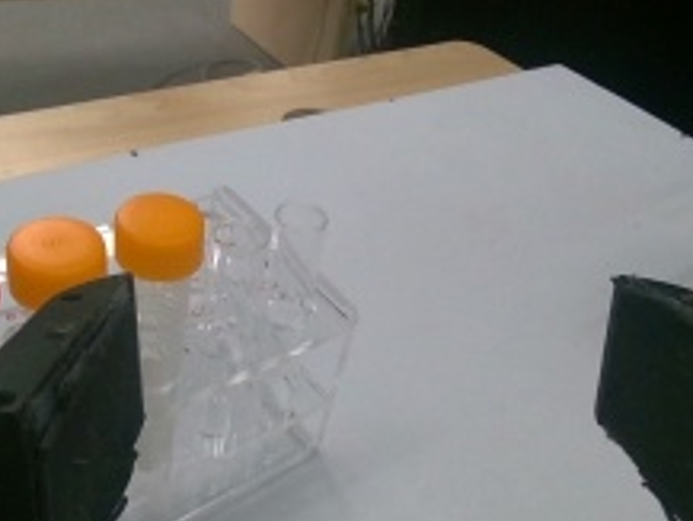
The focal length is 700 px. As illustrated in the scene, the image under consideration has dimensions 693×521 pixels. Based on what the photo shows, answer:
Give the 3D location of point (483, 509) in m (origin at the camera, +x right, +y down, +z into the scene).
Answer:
(0.051, 0.093, 0.257)

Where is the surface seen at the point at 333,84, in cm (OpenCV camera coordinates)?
(-1.1, -13.9, 56.5)

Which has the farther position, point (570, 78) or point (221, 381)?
point (570, 78)

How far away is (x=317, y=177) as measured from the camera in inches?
16.35

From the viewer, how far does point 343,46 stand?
194.1 centimetres

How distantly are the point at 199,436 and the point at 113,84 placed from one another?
188.0 centimetres

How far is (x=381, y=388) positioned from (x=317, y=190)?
148 mm

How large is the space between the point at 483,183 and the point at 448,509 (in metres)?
0.243

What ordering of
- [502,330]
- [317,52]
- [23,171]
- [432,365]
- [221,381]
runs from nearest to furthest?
[221,381], [432,365], [502,330], [23,171], [317,52]

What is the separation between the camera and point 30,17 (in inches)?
84.78

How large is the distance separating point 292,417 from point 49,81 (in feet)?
6.144

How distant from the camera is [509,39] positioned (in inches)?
53.81

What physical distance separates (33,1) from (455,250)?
230.0 cm

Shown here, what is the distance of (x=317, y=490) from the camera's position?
0.250 meters

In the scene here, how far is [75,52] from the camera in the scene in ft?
6.617

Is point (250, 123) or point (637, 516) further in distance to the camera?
point (250, 123)

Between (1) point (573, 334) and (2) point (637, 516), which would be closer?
(2) point (637, 516)

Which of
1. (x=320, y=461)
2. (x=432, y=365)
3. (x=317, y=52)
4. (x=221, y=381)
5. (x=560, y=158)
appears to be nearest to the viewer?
(x=221, y=381)

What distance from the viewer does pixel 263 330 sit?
21.0 centimetres

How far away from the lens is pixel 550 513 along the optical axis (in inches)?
10.32

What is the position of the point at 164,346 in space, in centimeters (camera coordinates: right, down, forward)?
(-4.9, 2.3, 18.1)

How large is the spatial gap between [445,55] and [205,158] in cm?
32.4

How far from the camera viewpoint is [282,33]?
212.9 cm
